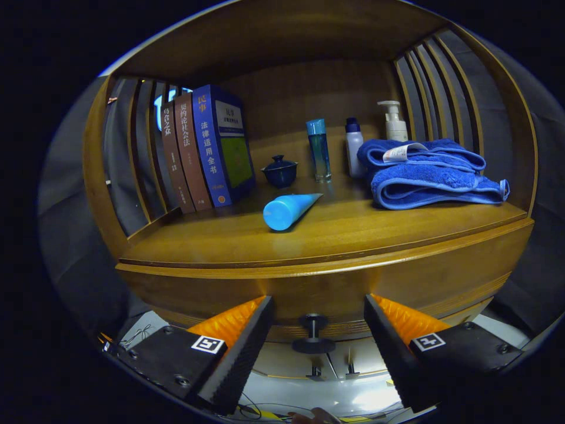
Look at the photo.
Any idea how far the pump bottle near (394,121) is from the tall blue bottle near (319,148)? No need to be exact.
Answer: 0.18 meters
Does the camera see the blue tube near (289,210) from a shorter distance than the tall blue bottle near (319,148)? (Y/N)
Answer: Y
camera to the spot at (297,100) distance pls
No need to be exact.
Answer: 0.41 meters
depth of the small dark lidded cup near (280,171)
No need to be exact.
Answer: 0.36 meters
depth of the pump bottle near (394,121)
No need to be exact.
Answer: 0.31 meters
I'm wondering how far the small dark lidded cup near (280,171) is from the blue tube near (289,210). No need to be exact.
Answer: 0.20 meters
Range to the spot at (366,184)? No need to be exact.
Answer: 0.30 meters
